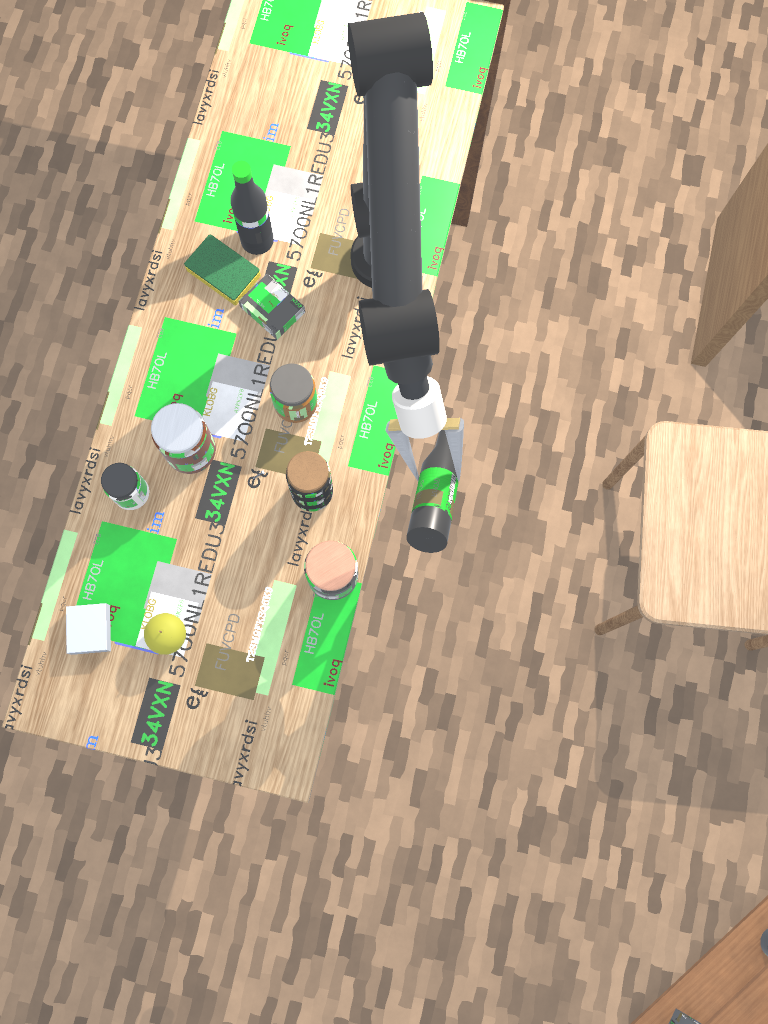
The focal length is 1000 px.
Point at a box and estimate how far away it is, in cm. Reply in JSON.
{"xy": [272, 306], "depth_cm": 175.6}
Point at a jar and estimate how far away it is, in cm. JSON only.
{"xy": [293, 393], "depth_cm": 164.6}
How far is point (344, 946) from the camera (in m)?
2.357
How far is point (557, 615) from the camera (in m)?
2.534
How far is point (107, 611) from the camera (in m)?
1.646
